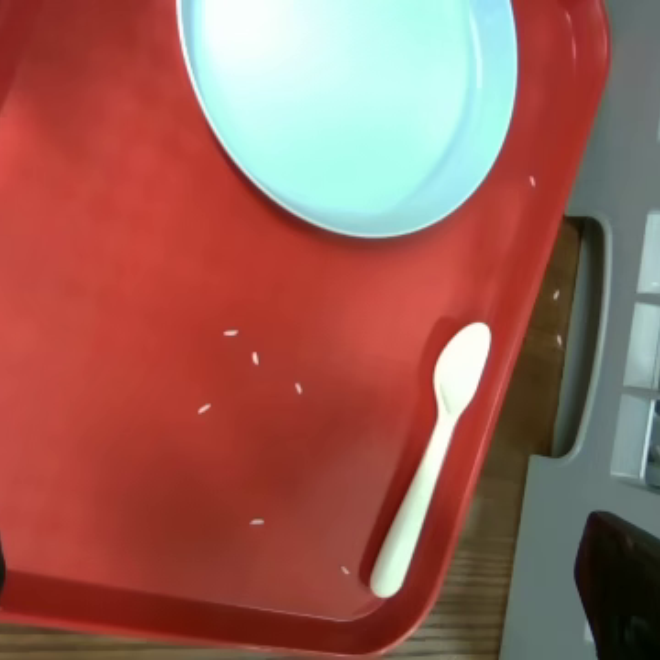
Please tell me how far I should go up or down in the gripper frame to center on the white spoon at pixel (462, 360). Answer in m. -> down 0.088 m
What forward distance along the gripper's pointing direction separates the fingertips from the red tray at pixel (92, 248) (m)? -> 0.167 m
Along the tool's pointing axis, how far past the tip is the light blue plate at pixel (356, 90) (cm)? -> 24.8 cm
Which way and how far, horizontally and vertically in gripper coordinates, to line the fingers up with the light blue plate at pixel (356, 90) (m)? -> right 0.031 m / up 0.050 m
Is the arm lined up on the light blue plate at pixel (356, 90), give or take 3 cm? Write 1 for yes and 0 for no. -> 0
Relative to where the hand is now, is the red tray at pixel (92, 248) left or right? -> left
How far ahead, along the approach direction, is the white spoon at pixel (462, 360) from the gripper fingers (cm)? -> 22.0 cm
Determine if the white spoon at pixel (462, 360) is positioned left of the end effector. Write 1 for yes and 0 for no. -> 0
